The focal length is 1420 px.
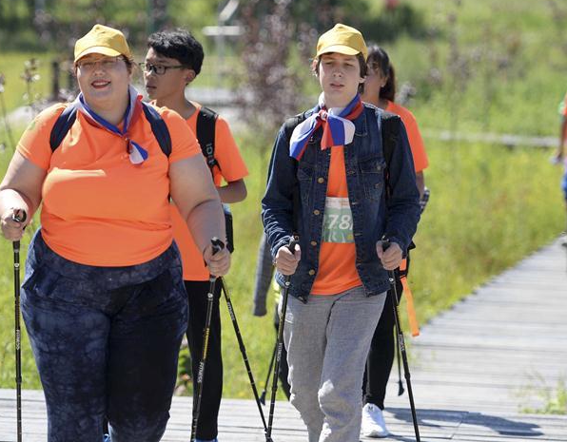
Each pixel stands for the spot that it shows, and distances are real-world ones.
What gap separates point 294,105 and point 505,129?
7766mm

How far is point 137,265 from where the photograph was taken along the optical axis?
4867mm

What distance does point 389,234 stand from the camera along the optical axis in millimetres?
5392

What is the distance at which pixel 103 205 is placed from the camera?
188 inches

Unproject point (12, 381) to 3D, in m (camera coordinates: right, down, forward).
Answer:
(-1.69, 1.01, 8.89)

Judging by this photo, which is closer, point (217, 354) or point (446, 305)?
point (217, 354)

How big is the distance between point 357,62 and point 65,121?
3.85 feet

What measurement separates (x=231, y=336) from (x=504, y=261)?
5.46m

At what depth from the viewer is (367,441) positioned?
6.78 meters

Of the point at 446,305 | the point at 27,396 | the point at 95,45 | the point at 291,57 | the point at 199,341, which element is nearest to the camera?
the point at 95,45

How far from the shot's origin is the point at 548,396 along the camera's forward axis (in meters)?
8.57

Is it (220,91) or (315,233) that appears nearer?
(315,233)

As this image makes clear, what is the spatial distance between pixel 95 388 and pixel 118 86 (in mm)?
1047

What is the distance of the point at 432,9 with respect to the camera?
176ft

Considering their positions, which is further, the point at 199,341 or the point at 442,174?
the point at 442,174

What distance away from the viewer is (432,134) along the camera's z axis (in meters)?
24.7

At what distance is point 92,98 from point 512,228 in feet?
39.2

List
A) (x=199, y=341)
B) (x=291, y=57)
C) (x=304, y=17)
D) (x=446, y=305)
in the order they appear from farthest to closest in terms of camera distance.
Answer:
1. (x=304, y=17)
2. (x=291, y=57)
3. (x=446, y=305)
4. (x=199, y=341)

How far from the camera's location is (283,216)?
216 inches

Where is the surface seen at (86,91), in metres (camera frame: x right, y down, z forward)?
(-0.67, -0.44, 4.87)

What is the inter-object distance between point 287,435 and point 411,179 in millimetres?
1875

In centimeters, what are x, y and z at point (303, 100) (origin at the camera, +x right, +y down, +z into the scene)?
(29, -173, 2038)

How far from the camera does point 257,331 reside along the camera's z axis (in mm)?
10878
